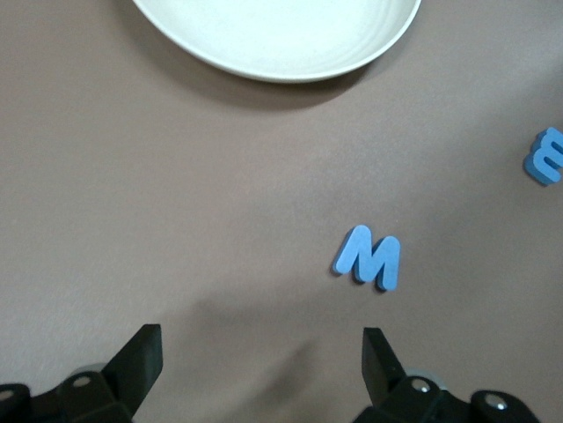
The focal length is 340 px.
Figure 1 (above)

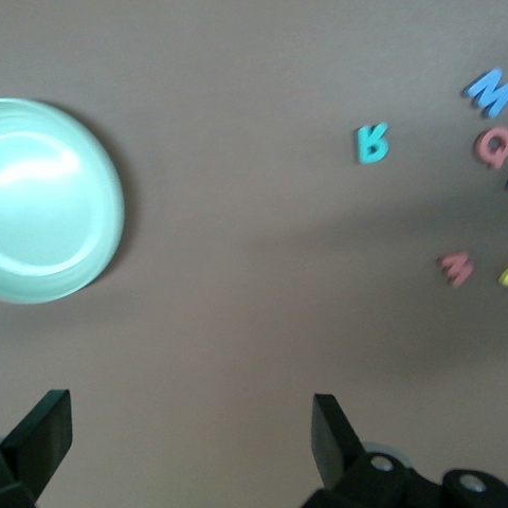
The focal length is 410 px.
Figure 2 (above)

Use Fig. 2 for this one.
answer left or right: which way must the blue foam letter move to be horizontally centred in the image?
Left.

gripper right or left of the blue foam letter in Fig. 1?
Left.

